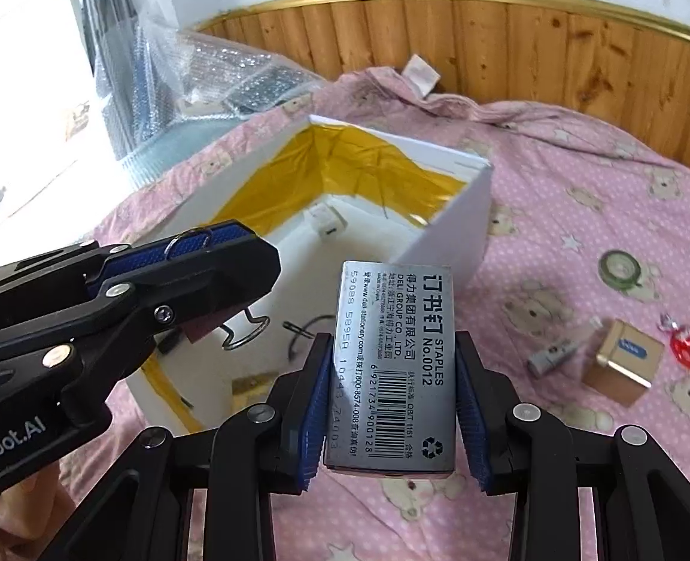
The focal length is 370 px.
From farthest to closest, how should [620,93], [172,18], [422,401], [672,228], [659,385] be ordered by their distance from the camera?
[172,18]
[620,93]
[672,228]
[659,385]
[422,401]

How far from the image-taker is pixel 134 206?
573mm

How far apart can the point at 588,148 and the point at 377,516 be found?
1.627 ft

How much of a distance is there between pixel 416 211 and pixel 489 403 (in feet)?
1.063

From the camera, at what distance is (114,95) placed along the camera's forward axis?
82.4 cm

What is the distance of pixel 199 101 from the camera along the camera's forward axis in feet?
2.670

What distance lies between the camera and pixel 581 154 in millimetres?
413

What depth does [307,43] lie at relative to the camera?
27.19 inches

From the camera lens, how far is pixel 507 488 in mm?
66

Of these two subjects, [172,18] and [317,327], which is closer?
[317,327]

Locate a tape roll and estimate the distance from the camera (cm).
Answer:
(622, 267), 30.0 cm

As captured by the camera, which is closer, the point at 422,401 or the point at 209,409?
the point at 422,401

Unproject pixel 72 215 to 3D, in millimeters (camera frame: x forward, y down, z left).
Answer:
(715, -137, 677)

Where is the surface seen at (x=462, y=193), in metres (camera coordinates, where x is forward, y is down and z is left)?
(0.250, -0.062, -0.084)

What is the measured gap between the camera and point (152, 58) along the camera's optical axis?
822mm

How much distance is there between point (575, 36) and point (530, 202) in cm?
24.2

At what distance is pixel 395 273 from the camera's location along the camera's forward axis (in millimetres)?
122

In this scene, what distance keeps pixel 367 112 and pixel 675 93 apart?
1.627ft

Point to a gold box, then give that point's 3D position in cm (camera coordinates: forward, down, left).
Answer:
(625, 360), at (21.1, 6.5, -20.3)

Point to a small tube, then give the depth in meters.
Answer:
(553, 360), 0.266 meters
